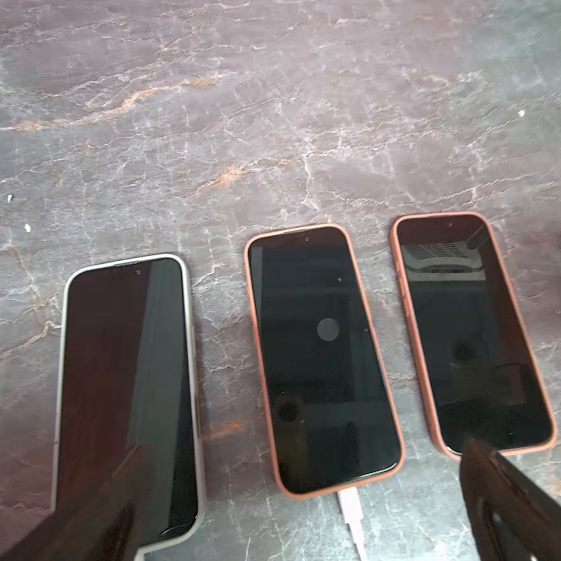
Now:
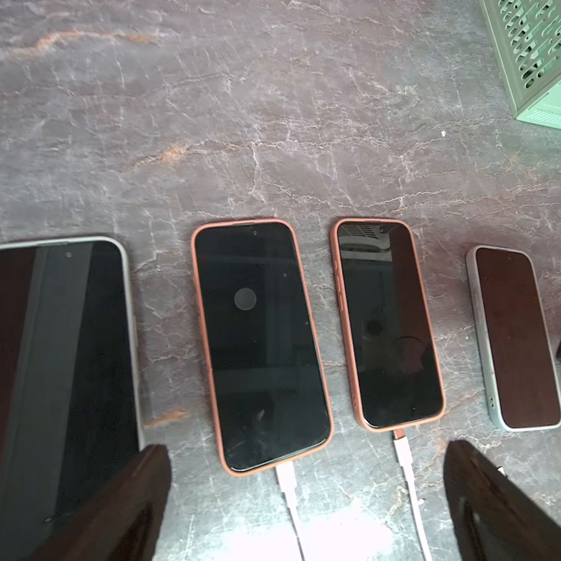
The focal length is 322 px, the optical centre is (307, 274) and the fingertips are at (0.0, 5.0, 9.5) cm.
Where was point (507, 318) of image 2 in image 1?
out of view
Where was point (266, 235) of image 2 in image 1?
[320, 242]
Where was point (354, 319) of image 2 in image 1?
[424, 325]
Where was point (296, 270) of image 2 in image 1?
[352, 274]
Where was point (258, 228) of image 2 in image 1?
[310, 234]
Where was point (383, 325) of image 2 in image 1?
[474, 350]
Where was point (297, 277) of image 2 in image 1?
[353, 281]
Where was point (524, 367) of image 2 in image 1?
out of view
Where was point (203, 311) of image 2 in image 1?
[256, 320]
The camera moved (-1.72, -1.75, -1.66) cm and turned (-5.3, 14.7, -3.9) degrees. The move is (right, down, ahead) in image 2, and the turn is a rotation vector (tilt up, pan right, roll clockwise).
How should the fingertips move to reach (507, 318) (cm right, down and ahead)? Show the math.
Same point in image 1: out of view, so can't triangulate
Depth ~ 29.1 cm
Right of the camera ~ 18.2 cm
Down from the camera ~ 3.7 cm
Offset = (right, down, depth) - fingertips = (18.2, 3.7, 29.1) - (0.0, 5.0, 9.5) = (18.2, -1.3, 19.6) cm
Between the fingers? no
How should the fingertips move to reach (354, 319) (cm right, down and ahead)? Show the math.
Same point in image 1: (424, 325)
Lens distortion: small
Corrected for the turn = (424, 325) rotated by (5.3, -14.7, 3.9) degrees = (334, 297)
Shift in y = 297 - 319 = -22 px
Pixels from centre = 297 - 274 = 23 px
Depth = (focal length * move down - pixels from centre * move ahead) / shift = (322 * (-1.75) - 23 * (-1.66)) / (-22) = (-563.5 - (-38.18)) / (-22) = -525.32 / (-22) = 23.9 cm
Right of the camera ~ 3.6 cm
Down from the camera ~ 3.1 cm
Offset = (right, down, depth) - fingertips = (3.6, 3.1, 23.9) - (0.0, 5.0, 9.5) = (3.6, -1.9, 14.4) cm
Between the fingers? no
